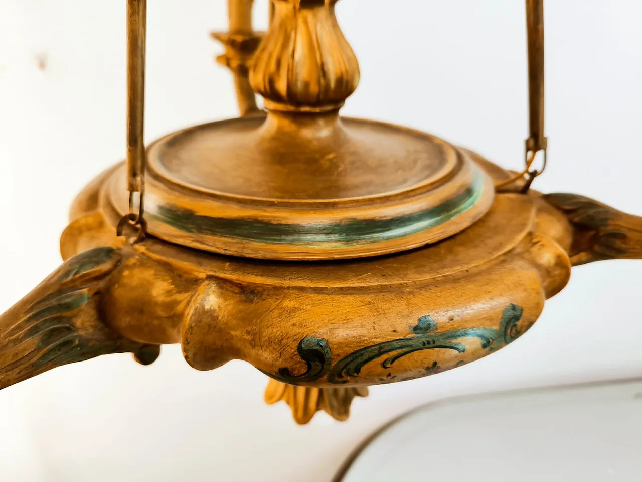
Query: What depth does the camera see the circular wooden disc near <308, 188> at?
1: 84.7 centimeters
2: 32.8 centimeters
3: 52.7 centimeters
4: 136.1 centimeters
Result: 3
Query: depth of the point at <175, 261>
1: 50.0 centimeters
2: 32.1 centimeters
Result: 1
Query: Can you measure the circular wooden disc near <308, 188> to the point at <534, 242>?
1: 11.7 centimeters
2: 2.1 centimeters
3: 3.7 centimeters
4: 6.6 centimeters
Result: 1
